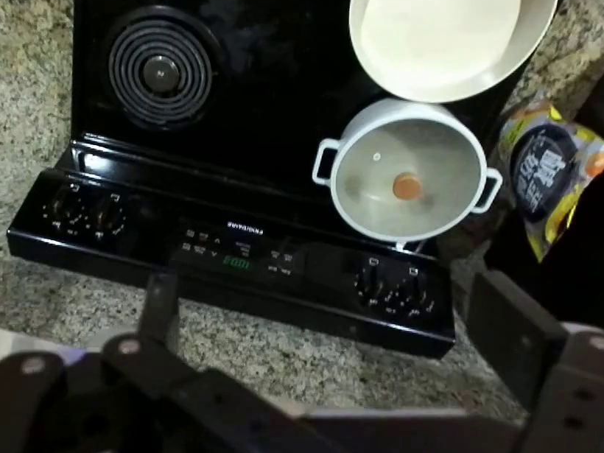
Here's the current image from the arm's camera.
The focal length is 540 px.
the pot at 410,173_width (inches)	9.1
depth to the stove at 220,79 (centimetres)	93.5
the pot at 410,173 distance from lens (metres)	0.902
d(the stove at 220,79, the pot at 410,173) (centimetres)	36.1
